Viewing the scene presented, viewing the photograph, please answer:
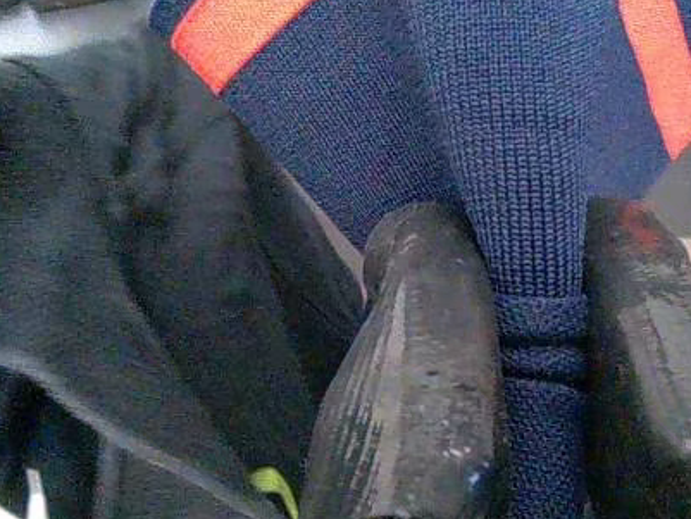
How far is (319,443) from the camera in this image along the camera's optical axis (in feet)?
0.203

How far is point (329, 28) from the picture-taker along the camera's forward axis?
111mm

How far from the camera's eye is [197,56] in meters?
0.123

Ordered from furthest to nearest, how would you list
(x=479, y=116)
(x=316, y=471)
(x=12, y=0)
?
(x=12, y=0)
(x=479, y=116)
(x=316, y=471)

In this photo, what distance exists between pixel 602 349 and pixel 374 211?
0.189 ft

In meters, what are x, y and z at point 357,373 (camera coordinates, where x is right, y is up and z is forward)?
(0.001, -0.010, 0.063)

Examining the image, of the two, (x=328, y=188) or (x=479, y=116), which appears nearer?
(x=479, y=116)

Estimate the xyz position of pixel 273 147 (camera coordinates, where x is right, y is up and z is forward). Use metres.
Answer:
(-0.013, 0.020, 0.126)

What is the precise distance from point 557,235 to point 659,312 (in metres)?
0.016

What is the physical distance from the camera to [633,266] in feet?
0.231

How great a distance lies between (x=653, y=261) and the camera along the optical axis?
0.230 feet

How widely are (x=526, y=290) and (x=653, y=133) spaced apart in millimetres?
74

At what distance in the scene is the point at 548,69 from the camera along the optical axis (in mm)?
82

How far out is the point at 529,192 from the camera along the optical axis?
77 mm

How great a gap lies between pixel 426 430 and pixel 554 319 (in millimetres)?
24

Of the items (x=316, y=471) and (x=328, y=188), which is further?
(x=328, y=188)

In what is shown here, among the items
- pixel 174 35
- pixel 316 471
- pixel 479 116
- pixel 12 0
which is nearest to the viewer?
pixel 316 471

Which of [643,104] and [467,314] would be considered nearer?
[467,314]

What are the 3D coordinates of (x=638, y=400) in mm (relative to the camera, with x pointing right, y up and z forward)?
(26, -13, 59)

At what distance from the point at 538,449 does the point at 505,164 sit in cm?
3.2

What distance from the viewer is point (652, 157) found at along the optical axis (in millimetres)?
131

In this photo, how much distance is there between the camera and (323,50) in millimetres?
114
